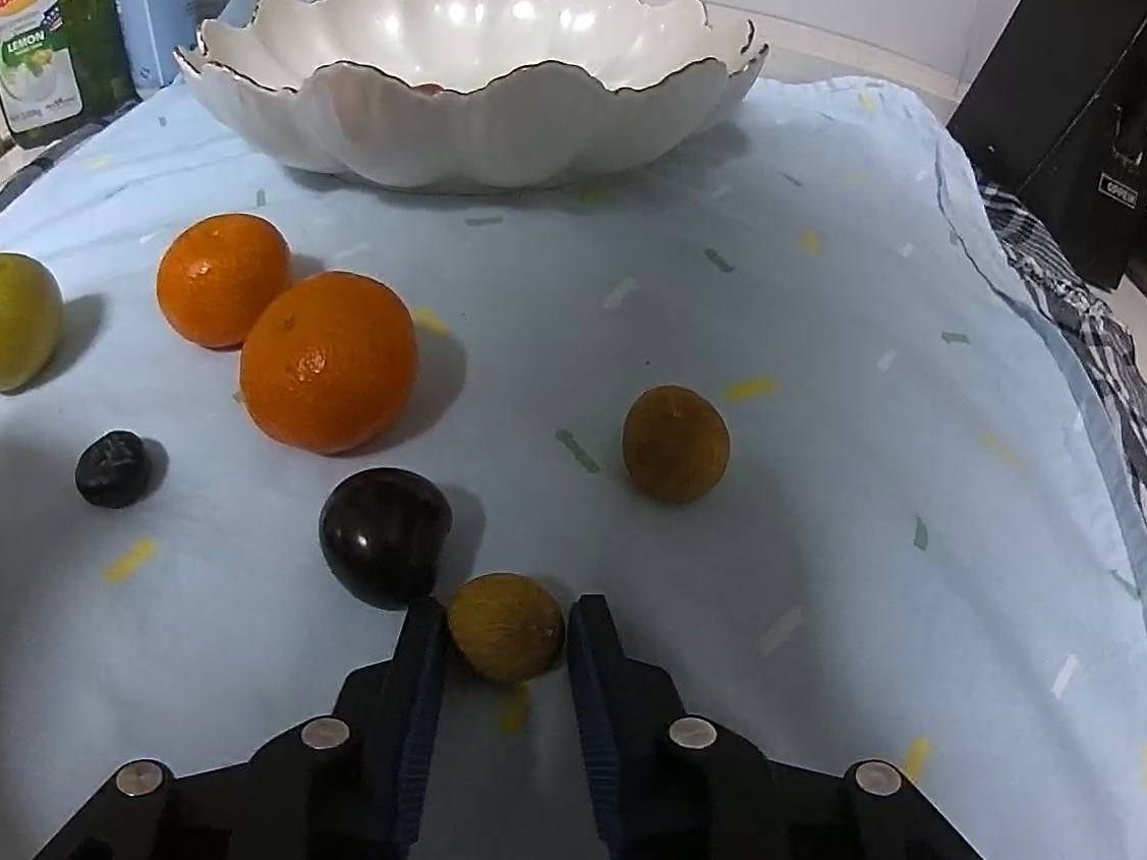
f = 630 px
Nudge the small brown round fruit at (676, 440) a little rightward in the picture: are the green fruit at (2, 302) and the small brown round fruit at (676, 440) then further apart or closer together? further apart
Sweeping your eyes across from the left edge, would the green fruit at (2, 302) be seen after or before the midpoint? before
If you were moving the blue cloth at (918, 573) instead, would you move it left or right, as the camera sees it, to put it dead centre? left
